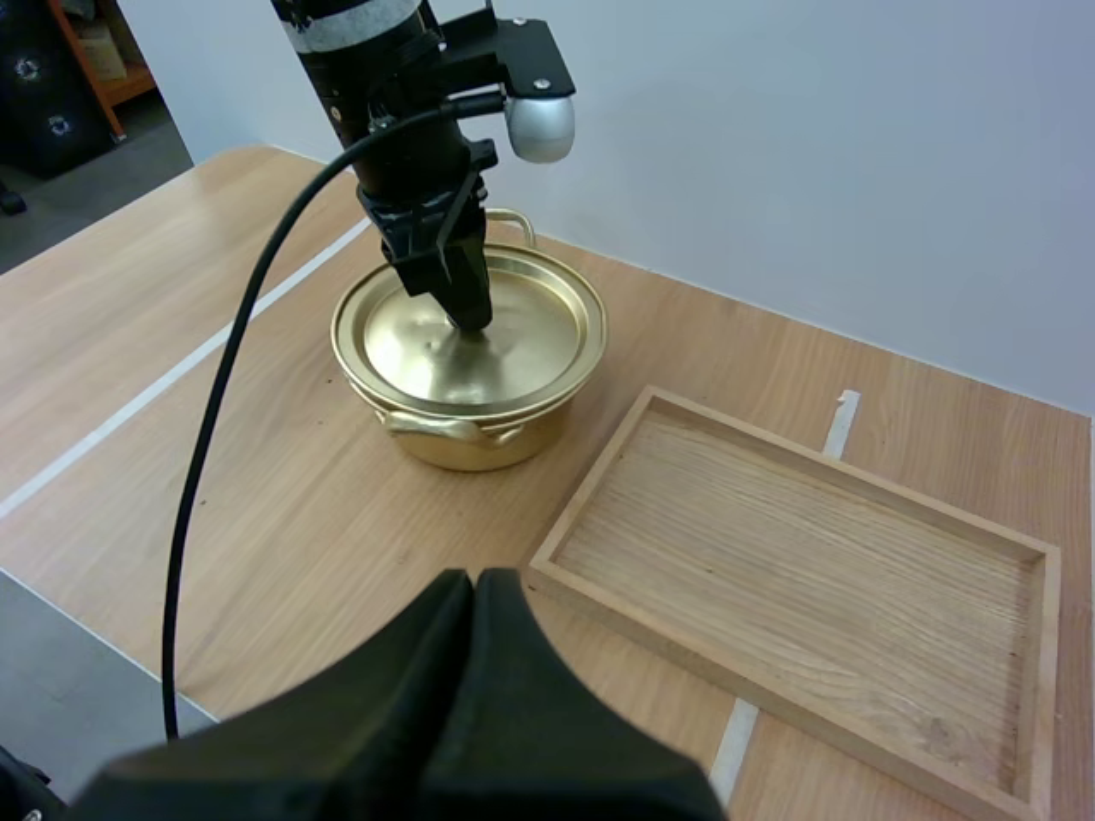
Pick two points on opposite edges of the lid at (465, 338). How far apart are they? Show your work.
Real size ≈ 16.5 cm
Edge pixels: (342, 363), (603, 310)
Apparent size = √((603 - 342)² + (363 - 310)²) = 266 px
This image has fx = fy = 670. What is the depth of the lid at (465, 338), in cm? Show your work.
Distance from the camera = focal length × real size / apparent size = 670 × 16.5 / 266 = 41.6 cm
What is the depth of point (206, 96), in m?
0.705
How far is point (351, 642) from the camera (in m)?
0.359
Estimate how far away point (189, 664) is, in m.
0.350
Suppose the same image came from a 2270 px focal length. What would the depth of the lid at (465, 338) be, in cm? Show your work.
Distance from the camera = focal length × real size / apparent size = 2270 × 16.5 / 266 = 140.8 cm
